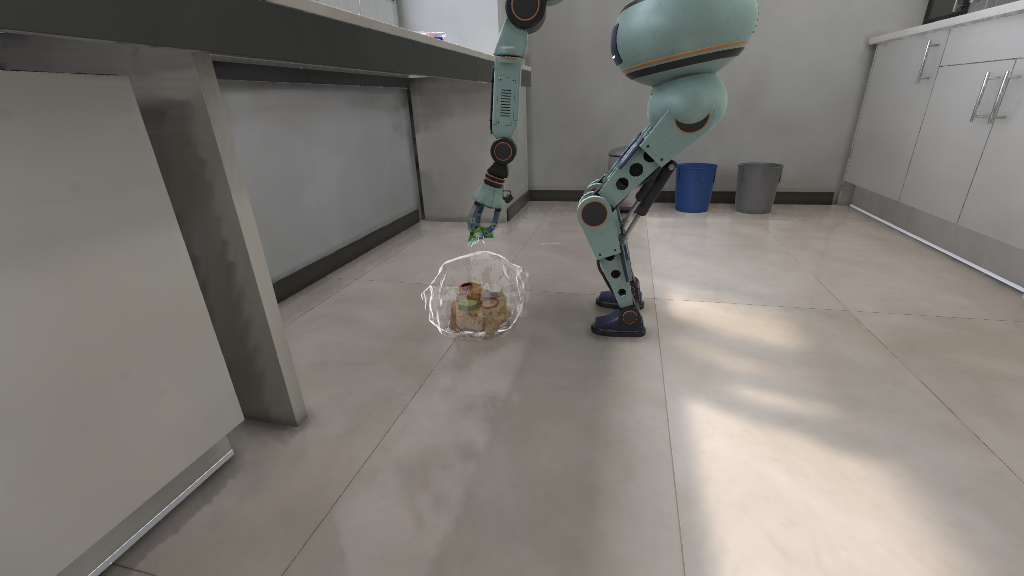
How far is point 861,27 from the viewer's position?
2382mm

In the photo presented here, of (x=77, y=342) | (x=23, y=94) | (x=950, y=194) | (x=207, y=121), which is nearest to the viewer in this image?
(x=23, y=94)

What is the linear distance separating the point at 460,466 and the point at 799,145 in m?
2.844

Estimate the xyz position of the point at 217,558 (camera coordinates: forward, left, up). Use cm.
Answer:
(71.0, 47.6, -43.7)

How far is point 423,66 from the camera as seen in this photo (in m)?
1.129

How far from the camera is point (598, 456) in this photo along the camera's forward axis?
2.891ft

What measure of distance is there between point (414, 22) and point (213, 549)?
2466 millimetres

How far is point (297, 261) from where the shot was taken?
1.745 meters

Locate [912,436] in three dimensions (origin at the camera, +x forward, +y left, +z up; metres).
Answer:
(0.899, -0.820, -0.304)

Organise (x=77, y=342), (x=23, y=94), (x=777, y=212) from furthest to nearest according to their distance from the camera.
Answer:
(x=777, y=212) → (x=77, y=342) → (x=23, y=94)

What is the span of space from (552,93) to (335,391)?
8.048ft

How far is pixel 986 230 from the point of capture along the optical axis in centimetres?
158.7

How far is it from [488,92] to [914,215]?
2176 millimetres

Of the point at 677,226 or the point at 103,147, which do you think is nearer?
the point at 103,147

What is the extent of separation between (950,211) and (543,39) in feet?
7.389

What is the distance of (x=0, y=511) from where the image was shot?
0.528 meters

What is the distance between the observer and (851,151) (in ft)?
8.485

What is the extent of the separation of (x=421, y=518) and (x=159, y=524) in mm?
464

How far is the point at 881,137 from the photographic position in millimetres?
2286

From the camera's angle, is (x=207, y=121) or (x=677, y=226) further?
(x=677, y=226)

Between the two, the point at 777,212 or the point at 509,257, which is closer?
the point at 509,257

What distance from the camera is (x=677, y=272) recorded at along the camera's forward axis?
5.859 feet

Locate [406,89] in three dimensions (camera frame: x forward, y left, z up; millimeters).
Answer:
(2501, 601, 1130)
